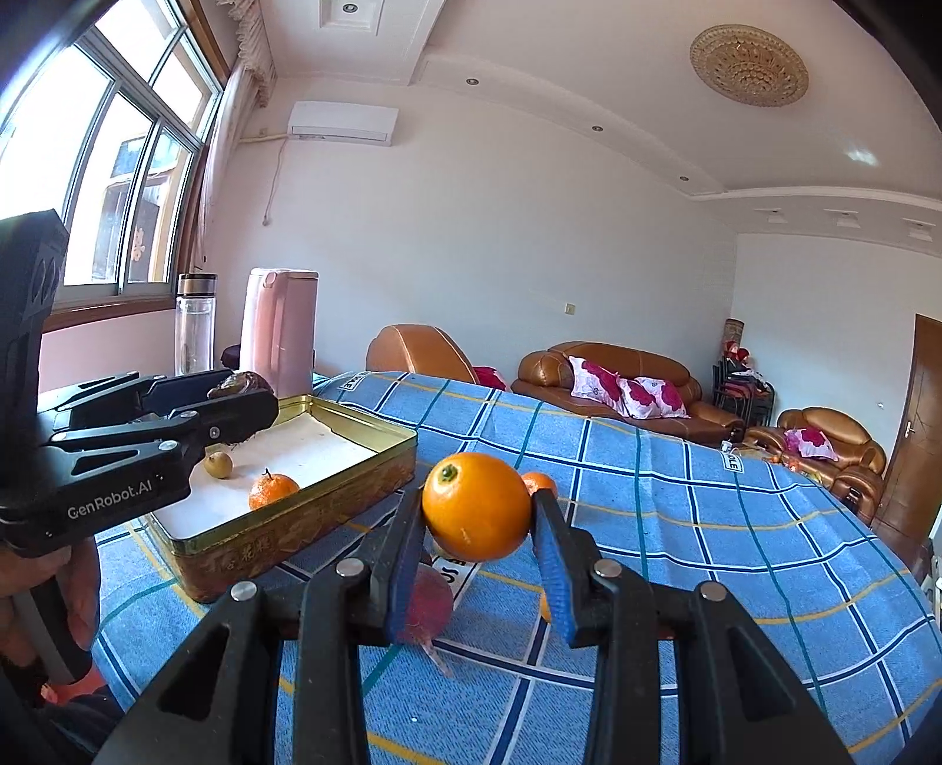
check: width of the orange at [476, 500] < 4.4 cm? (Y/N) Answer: Y.
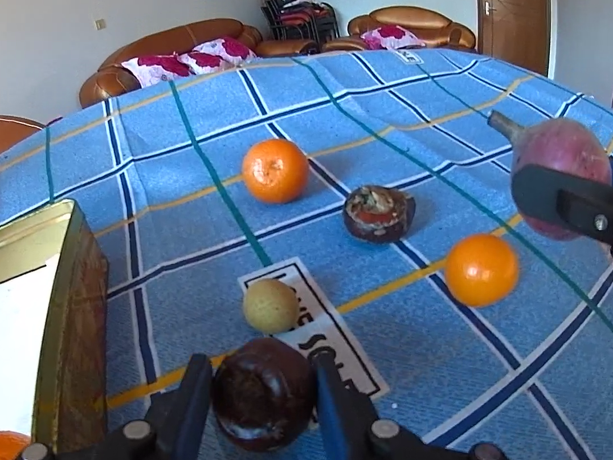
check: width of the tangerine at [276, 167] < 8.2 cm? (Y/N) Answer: Y.
